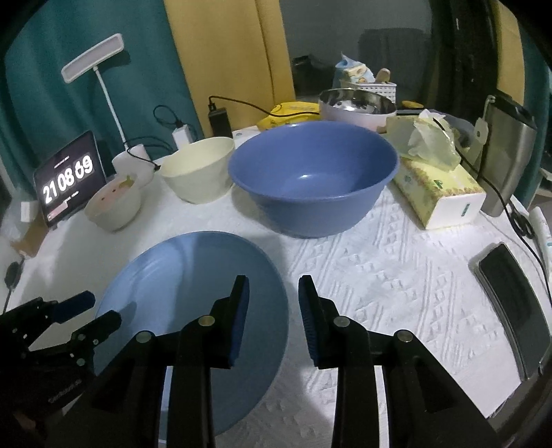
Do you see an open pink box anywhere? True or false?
False.
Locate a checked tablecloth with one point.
Not visible.
am i right that the spot at pixel column 297, row 311 is further from camera than the spot at pixel column 103, row 288
True or false?
False.
Point to the steel bowl.
column 355, row 107
Q: distance between the spot at pixel column 112, row 103 and the spot at pixel column 162, row 150 (cm)? Round it. Digits only.
18
Determine the distance from the spot at pixel column 372, row 230 to the dark blue bowl located at column 311, row 179. Answer in cm. Round it. Digits only.
10
Which is further off, the spot at pixel column 431, row 253 or the cream bowl located at column 200, row 172?
cream bowl located at column 200, row 172
